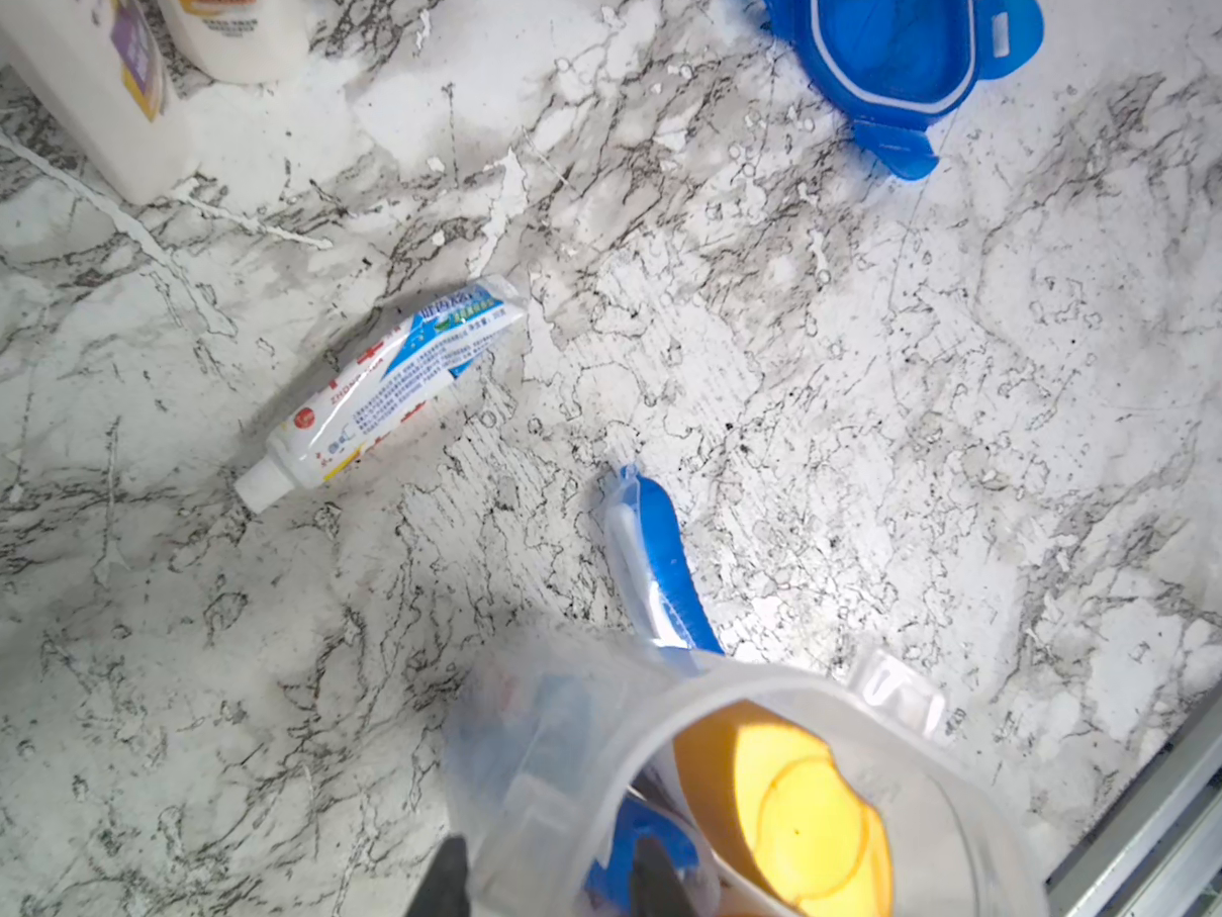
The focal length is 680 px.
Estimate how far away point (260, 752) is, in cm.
19.5
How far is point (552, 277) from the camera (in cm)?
22.7
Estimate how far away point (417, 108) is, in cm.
21.9
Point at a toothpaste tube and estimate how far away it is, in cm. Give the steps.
Position in the image: (427, 350)
Edge pixels: (241, 497), (507, 289)
Apparent size = sqrt((507 - 241)**2 + (497 - 289)**2) = 338 px
True size ~ 9.5 cm
Depth = focal length * true size / apparent size = 680 * 9.5 / 338 = 19.1 cm
